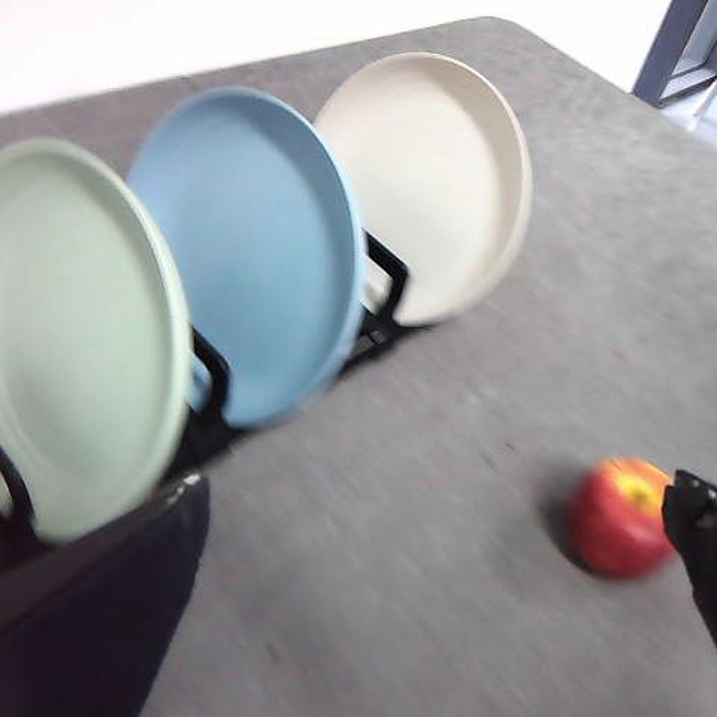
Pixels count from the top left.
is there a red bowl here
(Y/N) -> N
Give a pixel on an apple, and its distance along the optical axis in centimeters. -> column 620, row 514, 41.7 centimetres
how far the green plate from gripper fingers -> 33.4 centimetres
